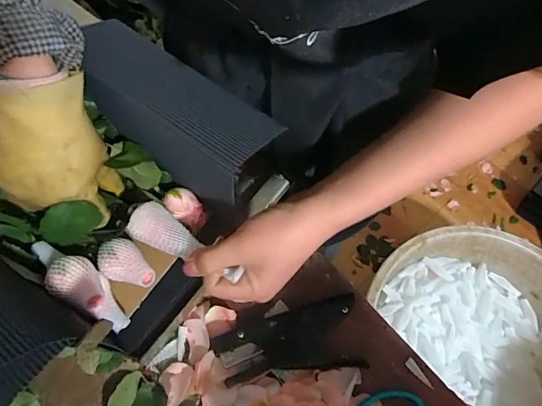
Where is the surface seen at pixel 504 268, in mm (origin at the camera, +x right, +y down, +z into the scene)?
(645, 181, 1070)

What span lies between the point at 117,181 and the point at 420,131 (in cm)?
28.1

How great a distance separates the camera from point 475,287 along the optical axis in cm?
103.1

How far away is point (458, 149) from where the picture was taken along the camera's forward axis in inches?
12.11

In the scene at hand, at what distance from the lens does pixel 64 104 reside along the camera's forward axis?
29.0 centimetres

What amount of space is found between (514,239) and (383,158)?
33.21 inches

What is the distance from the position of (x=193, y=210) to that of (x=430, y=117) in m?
0.22

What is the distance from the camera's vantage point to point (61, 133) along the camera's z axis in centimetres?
29.5

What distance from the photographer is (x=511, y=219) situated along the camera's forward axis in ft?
4.63

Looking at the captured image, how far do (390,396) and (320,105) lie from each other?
29.8 cm

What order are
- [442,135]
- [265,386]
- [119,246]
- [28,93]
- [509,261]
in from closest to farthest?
1. [28,93]
2. [442,135]
3. [119,246]
4. [265,386]
5. [509,261]

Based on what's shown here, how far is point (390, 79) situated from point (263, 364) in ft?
1.00

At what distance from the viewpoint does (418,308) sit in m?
1.00

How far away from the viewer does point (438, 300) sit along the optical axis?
1.01 meters

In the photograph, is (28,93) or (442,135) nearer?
(28,93)

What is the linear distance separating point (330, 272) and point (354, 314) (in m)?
0.05

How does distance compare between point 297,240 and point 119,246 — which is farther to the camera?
point 119,246

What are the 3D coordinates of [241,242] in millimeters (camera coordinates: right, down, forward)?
(-22, 30, 295)

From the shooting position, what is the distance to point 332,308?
0.41 meters

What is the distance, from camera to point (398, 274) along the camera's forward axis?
1.07 meters

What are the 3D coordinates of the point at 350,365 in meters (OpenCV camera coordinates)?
(0.080, 0.164, 0.391)

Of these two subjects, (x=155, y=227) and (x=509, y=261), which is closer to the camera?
(x=155, y=227)

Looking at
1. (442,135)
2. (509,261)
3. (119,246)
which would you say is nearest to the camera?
(442,135)
